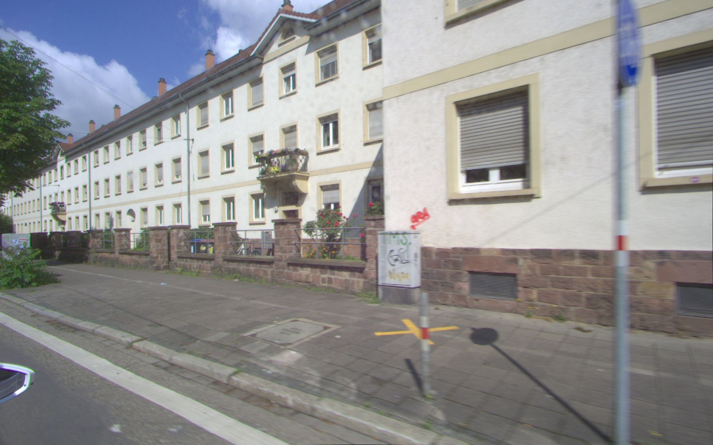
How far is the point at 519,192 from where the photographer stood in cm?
562

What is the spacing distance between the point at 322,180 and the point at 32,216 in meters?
59.1

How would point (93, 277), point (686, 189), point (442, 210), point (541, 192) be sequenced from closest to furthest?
point (686, 189) → point (541, 192) → point (442, 210) → point (93, 277)

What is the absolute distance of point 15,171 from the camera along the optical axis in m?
15.2

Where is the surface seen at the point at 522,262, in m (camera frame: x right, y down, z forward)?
(2.55, 0.49, 5.62)

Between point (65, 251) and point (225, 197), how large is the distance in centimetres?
987

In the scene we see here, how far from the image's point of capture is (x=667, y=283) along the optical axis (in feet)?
14.9

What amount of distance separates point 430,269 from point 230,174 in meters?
17.5

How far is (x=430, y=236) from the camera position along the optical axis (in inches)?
261

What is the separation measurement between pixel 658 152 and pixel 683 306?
1.90 metres

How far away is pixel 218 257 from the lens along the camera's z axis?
11.0 meters

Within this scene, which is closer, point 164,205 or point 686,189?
point 686,189

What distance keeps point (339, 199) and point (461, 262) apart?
402 inches

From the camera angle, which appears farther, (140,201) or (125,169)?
(125,169)

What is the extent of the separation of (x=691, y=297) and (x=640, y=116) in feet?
7.43

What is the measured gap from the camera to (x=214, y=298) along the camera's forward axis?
7828 mm

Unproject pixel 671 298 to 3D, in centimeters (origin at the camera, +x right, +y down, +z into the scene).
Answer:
(391, 83, 454)

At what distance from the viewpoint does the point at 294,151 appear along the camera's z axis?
16.5m

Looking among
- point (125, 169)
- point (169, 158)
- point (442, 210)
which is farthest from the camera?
point (125, 169)

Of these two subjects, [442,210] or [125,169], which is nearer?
[442,210]

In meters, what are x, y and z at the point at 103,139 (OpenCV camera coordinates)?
(-23.86, -8.07, 34.25)

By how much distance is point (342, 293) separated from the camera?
786cm

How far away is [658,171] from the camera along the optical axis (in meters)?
4.80
